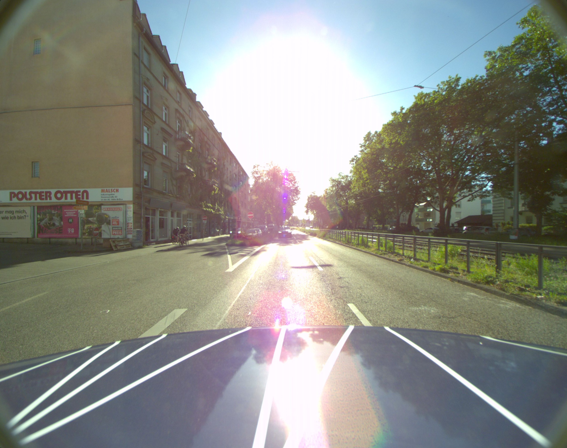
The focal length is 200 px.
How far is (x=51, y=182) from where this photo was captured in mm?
15935

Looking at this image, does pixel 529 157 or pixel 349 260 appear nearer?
pixel 349 260

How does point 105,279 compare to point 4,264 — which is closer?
point 105,279

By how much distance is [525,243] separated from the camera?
17.0m

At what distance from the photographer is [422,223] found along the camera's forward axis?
59663 millimetres

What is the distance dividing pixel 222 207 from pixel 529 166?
132 ft

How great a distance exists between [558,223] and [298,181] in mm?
45192

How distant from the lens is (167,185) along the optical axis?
2027 centimetres

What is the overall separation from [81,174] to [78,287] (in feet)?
48.2

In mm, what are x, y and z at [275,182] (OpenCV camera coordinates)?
(-2220, -10919, 50333)

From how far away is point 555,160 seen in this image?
21344 millimetres

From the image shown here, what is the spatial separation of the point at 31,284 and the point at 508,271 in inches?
572

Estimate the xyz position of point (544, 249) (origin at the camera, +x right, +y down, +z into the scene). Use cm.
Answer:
(1844, 163, 1414)

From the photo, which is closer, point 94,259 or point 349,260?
point 349,260

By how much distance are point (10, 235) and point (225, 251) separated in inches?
723

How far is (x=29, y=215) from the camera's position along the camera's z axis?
52.5 ft

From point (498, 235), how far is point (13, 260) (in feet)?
131

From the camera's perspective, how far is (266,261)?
380 inches

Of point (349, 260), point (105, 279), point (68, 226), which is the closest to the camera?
point (105, 279)

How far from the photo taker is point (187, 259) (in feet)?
35.8

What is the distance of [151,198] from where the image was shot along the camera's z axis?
17065 millimetres

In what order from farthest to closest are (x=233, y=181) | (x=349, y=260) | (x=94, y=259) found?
1. (x=233, y=181)
2. (x=94, y=259)
3. (x=349, y=260)

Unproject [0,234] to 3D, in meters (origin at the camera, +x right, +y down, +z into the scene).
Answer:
(-23.30, 0.67, 16.30)
